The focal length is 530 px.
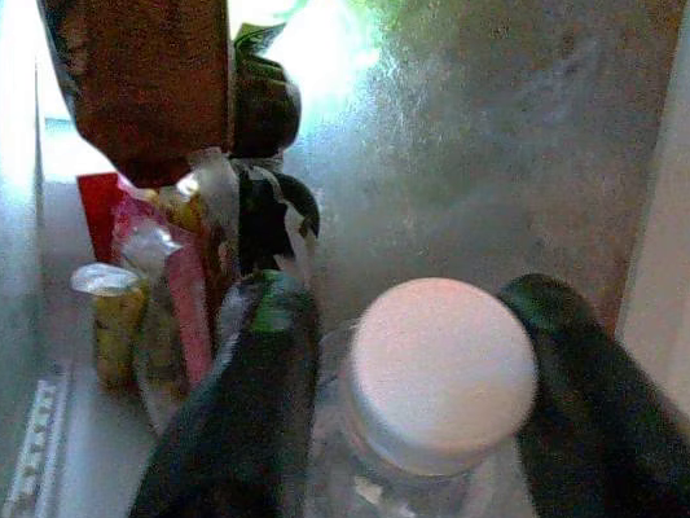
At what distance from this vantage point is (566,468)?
0.067m

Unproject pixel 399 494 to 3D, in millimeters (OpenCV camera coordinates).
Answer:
(10, 43, 95)

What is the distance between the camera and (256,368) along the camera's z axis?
0.071m

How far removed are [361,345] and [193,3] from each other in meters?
0.243

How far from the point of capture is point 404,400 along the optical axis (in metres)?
0.075

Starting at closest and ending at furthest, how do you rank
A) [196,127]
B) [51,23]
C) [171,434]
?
1. [171,434]
2. [51,23]
3. [196,127]

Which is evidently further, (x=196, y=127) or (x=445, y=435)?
(x=196, y=127)

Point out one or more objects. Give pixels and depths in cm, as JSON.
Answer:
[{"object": "white-capped bottle", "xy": [430, 407], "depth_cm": 7.5}]

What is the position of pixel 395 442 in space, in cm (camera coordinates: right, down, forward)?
(0.7, 2.6, 7.4)

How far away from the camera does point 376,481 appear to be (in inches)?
3.70

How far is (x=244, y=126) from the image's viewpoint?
33.4 cm

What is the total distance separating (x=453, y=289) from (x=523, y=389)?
1.9cm

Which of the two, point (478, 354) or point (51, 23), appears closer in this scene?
point (478, 354)

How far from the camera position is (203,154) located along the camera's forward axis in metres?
0.320

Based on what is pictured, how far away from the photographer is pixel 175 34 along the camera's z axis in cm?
27.1

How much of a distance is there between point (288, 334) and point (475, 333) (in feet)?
0.093

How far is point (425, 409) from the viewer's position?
0.075 metres
